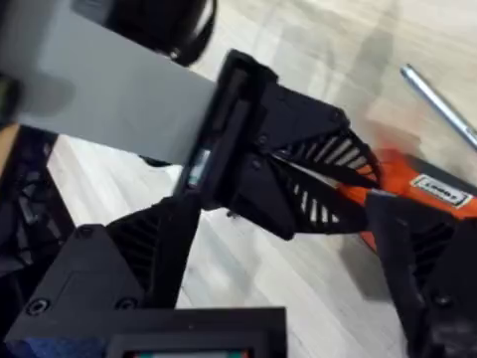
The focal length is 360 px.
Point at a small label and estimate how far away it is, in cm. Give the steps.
Pixel: (451, 195)
Opposite edges: (416, 178), (466, 202)
Size in pixels = √((466 − 416)² + (202 − 178)²) = 55 px
Real size ≈ 3.5 cm
Depth = focal length × real size ÷ size in pixels = 360 × 3.5 ÷ 55 = 22.9 cm
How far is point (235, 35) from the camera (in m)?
0.451
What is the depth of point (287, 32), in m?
0.401
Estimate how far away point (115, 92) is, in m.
0.179
